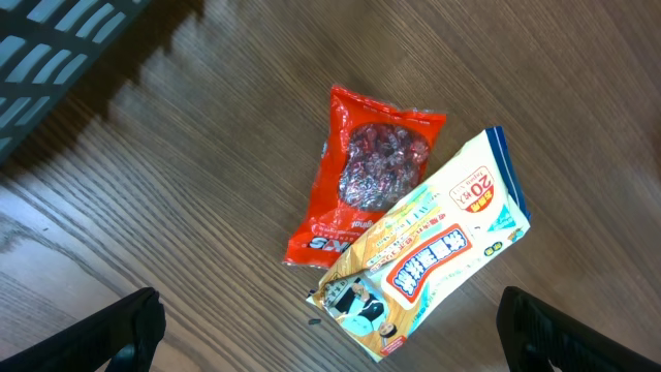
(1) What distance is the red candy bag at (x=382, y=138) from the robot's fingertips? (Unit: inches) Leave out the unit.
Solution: 7.9
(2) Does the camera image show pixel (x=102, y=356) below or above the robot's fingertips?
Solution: below
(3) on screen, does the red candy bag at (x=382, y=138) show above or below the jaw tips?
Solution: above
